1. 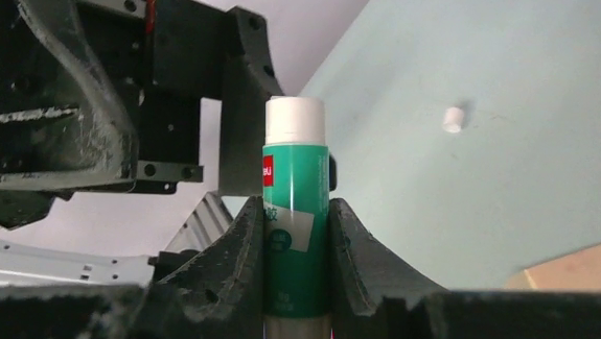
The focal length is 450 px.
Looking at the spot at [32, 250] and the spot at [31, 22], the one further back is the spot at [32, 250].
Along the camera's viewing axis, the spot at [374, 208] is 20.4 inches out.
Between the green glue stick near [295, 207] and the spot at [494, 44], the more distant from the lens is the spot at [494, 44].
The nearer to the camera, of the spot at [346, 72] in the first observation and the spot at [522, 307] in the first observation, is the spot at [522, 307] in the first observation.
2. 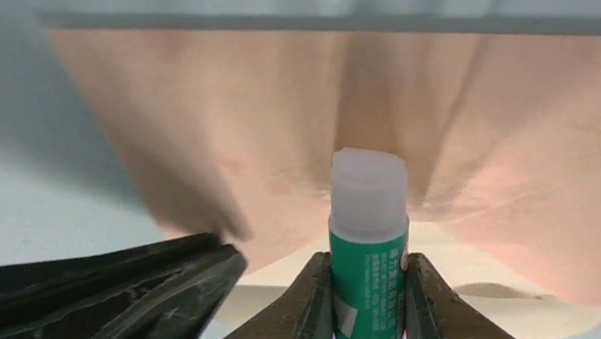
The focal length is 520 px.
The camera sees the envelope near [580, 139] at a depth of 4.8 inches.
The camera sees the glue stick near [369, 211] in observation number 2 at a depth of 4.6 inches.
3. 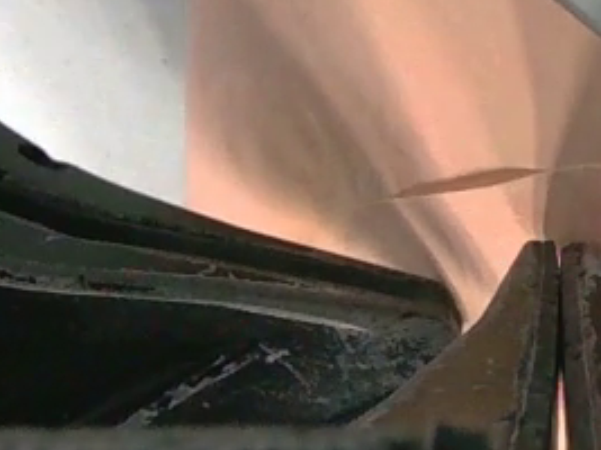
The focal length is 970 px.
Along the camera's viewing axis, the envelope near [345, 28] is 6.2 inches out.
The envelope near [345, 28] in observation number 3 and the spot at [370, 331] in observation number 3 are 2.0 inches apart.
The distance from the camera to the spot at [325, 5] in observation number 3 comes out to 6.3 inches.
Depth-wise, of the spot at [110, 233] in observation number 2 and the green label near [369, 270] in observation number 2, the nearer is the green label near [369, 270] in observation number 2.
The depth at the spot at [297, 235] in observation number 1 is 4.7 inches.
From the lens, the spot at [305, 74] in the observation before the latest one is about 4.8 inches away.
